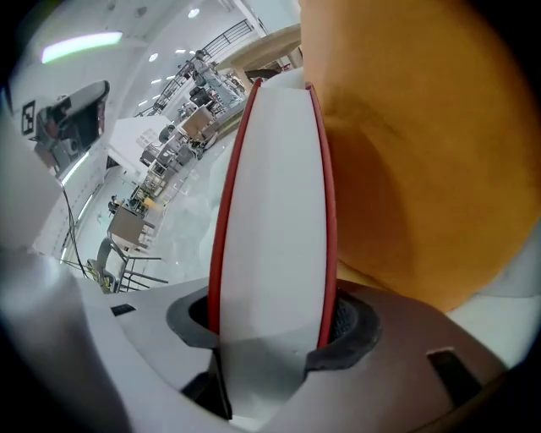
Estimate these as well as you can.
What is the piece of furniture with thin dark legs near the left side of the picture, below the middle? A chair
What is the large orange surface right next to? The long white object with coloured edges
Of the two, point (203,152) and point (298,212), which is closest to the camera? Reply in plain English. Point (298,212) is closer.
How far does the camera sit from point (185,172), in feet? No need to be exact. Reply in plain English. Point (185,172) sits about 9 ft away.
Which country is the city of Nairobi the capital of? Nairobi is the capital of Kenya.
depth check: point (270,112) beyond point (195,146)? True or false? false
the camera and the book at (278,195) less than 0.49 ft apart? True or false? true
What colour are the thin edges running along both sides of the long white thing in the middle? Red
